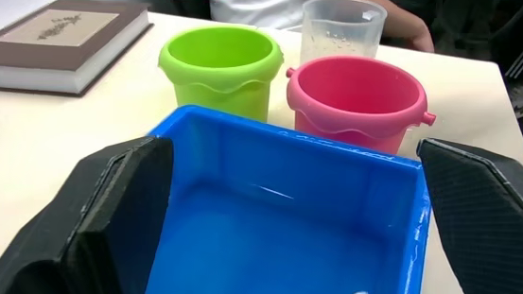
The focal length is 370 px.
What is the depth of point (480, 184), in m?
0.07
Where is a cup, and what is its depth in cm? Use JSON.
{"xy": [231, 77], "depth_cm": 30.2}
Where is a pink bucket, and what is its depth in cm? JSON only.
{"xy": [357, 88], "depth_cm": 34.8}
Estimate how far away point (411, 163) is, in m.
0.24
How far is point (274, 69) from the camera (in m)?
0.33
